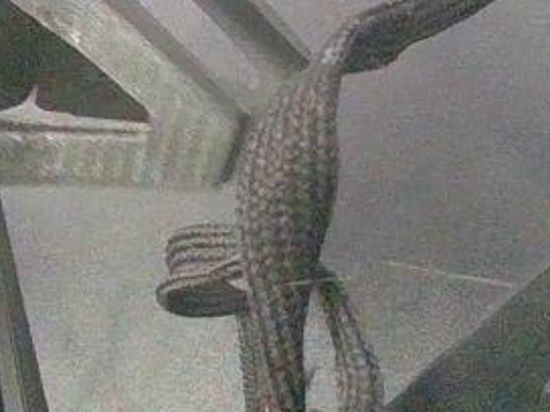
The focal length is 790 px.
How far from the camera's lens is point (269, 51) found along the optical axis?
17.2 centimetres

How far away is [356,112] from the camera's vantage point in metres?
0.23

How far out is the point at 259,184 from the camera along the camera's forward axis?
0.252 ft

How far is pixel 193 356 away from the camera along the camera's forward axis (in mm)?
222

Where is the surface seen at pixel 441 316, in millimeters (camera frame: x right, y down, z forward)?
(40, 26, 188)

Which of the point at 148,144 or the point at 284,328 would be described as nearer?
the point at 284,328

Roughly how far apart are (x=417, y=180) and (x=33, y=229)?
15.2 centimetres

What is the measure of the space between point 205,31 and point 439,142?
4.72 inches

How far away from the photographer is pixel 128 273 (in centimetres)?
25.3

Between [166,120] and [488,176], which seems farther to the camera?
[488,176]

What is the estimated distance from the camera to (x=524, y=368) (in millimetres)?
133

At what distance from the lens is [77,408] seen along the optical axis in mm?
236

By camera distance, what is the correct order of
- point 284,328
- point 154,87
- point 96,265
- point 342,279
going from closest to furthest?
point 284,328
point 154,87
point 342,279
point 96,265

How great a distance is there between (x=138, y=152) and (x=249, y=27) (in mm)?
49

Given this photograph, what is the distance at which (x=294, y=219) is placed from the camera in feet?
0.26

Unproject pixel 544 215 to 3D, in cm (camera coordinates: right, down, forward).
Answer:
(6.4, 0.2, 18.7)

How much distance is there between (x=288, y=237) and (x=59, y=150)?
0.239 ft
